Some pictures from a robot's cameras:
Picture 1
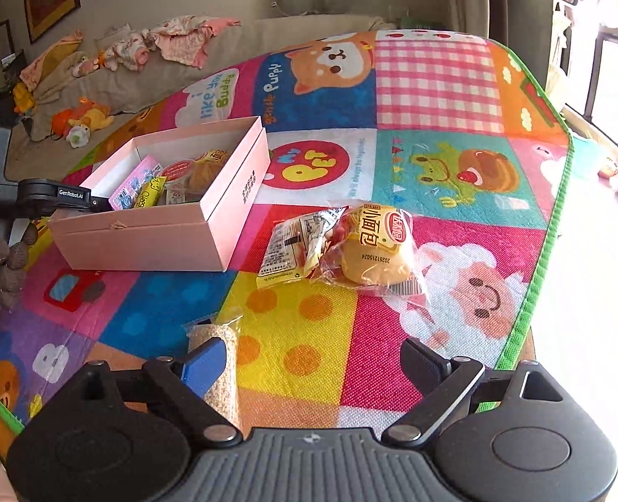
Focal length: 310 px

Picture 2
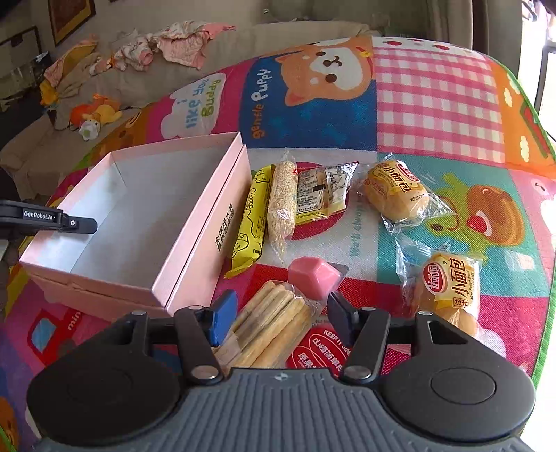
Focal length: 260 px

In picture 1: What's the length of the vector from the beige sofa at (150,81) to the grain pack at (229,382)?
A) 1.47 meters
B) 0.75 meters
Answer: A) 1.47 meters
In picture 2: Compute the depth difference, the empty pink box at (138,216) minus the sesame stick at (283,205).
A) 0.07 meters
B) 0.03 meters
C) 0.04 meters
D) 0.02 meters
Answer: A) 0.07 meters
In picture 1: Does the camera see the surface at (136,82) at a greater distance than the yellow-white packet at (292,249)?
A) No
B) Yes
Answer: B) Yes
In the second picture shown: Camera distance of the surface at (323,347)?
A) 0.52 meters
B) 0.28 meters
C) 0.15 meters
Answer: C) 0.15 meters
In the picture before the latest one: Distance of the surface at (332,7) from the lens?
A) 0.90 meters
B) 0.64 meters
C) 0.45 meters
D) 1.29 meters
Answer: A) 0.90 meters
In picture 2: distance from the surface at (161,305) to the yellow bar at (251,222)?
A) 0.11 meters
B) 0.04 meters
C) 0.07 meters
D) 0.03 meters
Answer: A) 0.11 meters
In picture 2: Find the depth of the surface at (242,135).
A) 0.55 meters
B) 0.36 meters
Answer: B) 0.36 meters
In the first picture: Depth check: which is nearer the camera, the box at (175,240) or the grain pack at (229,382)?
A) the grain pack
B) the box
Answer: A) the grain pack
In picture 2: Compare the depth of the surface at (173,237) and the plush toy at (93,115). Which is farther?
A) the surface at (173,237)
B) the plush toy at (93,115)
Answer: B) the plush toy at (93,115)
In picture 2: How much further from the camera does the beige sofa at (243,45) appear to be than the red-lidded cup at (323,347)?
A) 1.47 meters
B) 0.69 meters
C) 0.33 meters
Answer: B) 0.69 meters
